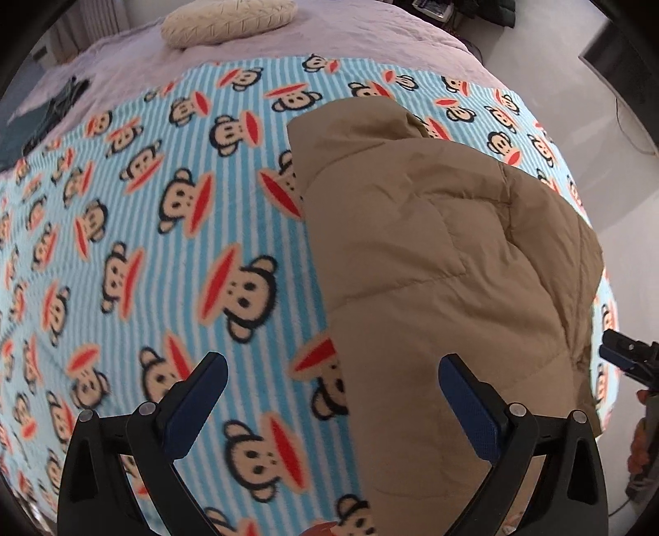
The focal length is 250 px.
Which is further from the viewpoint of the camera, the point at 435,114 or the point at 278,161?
the point at 435,114

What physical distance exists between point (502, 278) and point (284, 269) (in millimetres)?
177

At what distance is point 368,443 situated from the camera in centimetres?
13.4

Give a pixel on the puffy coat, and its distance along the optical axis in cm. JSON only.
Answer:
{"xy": [433, 264], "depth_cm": 13.7}

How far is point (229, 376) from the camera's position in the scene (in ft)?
0.634

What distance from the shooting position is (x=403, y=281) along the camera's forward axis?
14.0cm

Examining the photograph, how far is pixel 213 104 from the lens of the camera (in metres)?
0.277

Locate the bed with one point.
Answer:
[350,37]

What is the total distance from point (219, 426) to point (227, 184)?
0.241 meters

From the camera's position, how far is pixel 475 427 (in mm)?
67

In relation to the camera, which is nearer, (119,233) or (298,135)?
(298,135)

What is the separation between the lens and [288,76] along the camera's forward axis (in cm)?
31.3

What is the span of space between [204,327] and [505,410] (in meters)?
0.222

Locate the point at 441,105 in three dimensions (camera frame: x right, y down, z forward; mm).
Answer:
(192, -308, 337)

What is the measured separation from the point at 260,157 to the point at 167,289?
175 mm

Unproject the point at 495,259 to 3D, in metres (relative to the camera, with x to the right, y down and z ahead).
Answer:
(0.105, -0.014, 0.139)

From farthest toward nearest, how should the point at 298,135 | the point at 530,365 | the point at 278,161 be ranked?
the point at 278,161, the point at 298,135, the point at 530,365

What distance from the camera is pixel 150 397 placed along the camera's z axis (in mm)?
176

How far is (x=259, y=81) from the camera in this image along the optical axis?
0.994ft
